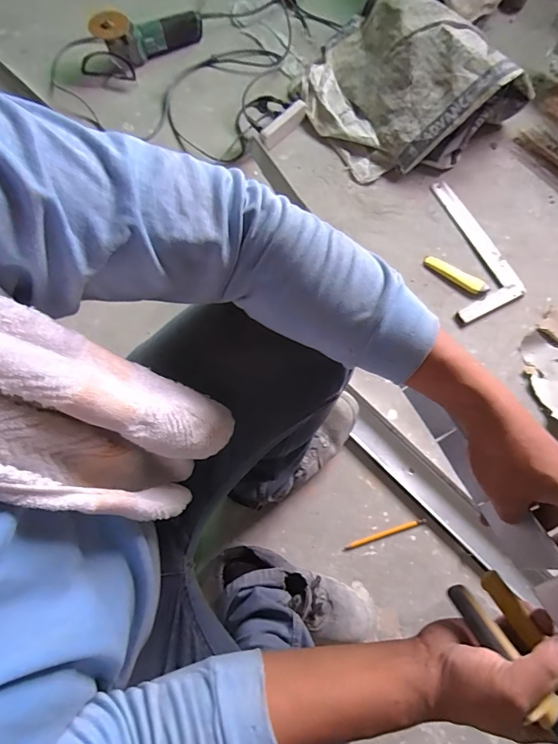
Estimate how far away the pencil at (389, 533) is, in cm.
77.6
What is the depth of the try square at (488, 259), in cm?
93.0
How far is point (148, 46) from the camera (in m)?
1.010
